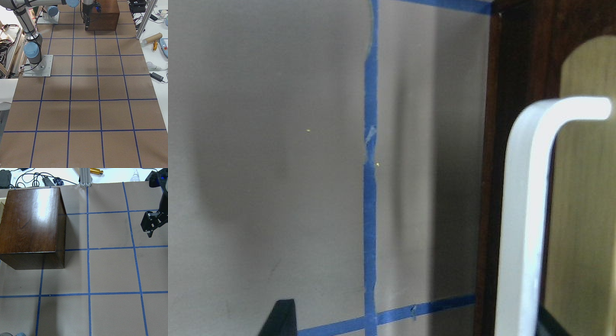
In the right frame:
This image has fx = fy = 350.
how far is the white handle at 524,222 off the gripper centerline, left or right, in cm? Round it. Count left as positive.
-4
